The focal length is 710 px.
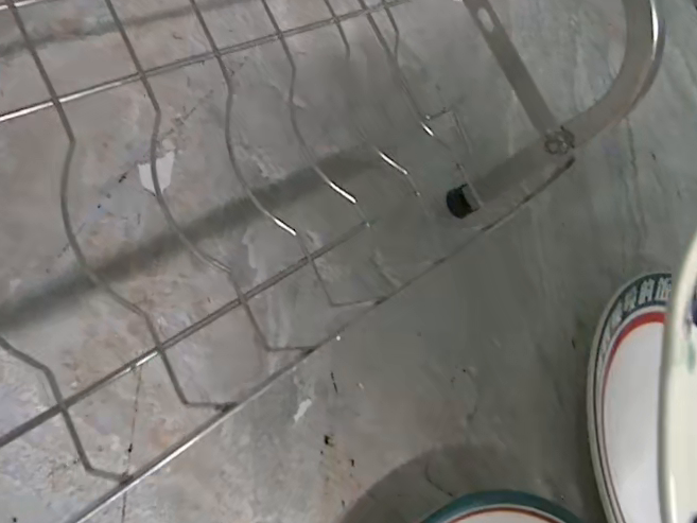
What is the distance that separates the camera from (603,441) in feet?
1.277

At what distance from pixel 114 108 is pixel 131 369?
0.102 metres

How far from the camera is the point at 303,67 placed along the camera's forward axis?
362 mm

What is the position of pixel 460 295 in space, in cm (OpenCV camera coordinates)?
(5.8, 1.4, 38.2)

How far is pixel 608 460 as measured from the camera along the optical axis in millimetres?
408

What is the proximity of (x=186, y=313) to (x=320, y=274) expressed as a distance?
0.068 meters

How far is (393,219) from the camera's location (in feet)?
1.212

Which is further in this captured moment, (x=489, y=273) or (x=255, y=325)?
(x=489, y=273)

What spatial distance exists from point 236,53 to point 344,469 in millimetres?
185

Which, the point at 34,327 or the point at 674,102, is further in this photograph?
the point at 674,102

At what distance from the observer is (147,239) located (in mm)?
294

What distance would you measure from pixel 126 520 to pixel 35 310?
0.251 ft

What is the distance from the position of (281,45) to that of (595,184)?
23.6cm

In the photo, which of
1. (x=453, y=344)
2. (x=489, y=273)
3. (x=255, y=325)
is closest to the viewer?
(x=255, y=325)

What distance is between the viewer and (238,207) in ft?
1.053

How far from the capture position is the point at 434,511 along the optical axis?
341 millimetres

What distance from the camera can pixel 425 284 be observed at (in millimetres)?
370

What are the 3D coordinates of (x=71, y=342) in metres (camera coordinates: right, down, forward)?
(-0.102, 0.026, 0.269)

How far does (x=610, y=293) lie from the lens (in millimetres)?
451

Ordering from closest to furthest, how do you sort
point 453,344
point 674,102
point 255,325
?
1. point 255,325
2. point 453,344
3. point 674,102

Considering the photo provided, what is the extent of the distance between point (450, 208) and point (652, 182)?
20.3 centimetres

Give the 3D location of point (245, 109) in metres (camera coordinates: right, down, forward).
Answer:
(-0.049, -0.069, 0.335)

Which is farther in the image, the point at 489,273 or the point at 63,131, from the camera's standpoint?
the point at 489,273
